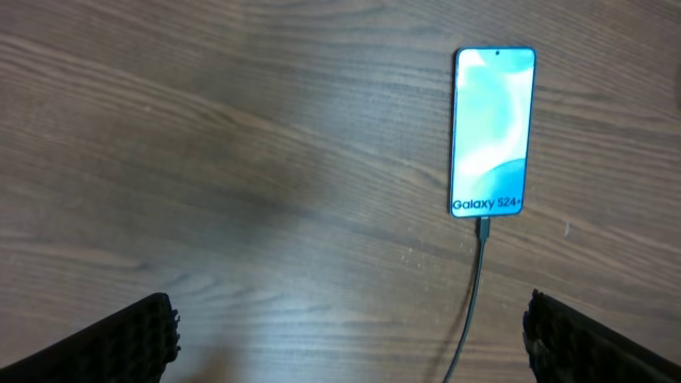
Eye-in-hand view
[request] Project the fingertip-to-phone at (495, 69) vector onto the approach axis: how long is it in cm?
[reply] 25.5cm.
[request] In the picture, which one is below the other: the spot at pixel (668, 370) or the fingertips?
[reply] The spot at pixel (668, 370).
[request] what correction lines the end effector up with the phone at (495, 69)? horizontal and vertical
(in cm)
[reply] Right 13.8cm and up 3.5cm.
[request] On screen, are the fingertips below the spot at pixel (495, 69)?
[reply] Yes.
